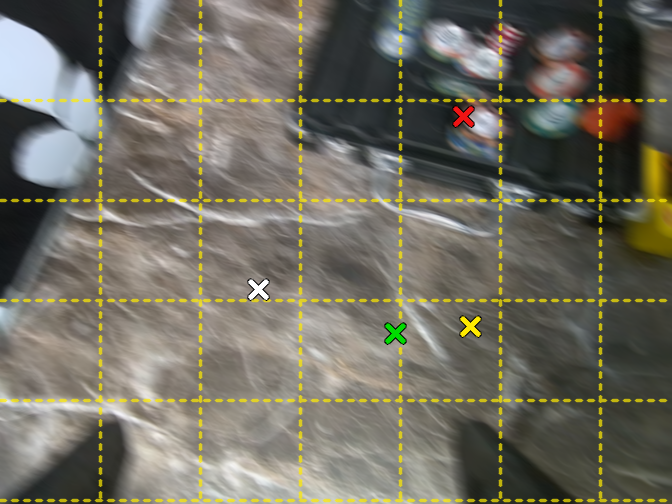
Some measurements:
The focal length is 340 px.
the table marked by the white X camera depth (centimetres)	29.2
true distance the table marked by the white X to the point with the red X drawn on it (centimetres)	23.6
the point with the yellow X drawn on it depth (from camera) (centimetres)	29.7
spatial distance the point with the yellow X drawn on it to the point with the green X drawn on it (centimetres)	6.1
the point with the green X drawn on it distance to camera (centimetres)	29.1
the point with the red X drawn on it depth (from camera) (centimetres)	32.5
